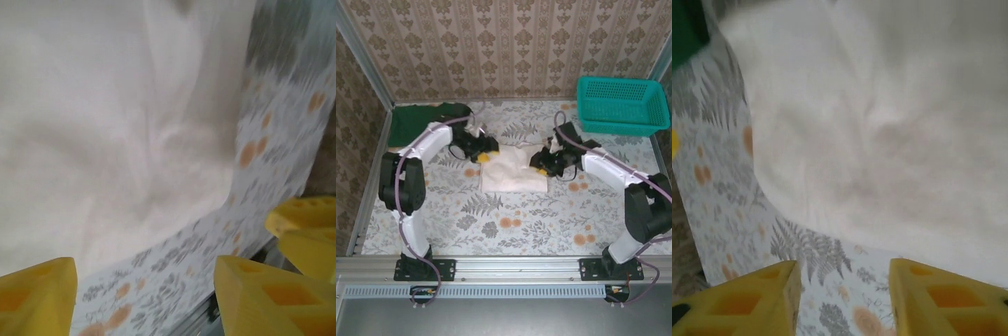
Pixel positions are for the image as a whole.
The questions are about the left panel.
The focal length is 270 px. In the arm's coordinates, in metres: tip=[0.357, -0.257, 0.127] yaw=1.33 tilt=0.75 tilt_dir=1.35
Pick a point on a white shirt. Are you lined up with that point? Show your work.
White shirt: pixel (69, 140)
Where the gripper would land if it went straight down: (24, 171)
Error right in the picture ~ 0.032 m
Error up in the picture ~ 0.012 m
Picture right, in the arm's axes = (cos(yaw), sin(yaw)) = (cos(1.33), sin(1.33)) = (0.238, 0.971)
Picture up, in the arm's axes = (-sin(yaw), cos(yaw)) = (-0.971, 0.238)
Move = error right * picture right + error up * picture up = 0.032 * (0.238, 0.971) + 0.012 * (-0.971, 0.238) = (-0.004, 0.034) m
Target = tip + move = (0.357, -0.257) + (-0.004, 0.034) = (0.353, -0.223) m
Length of the move = sqrt((-0.004)**2 + 0.034**2) = 0.034 m
Lined up (within 0.02 m)? 0.034 >= 0.02, so no
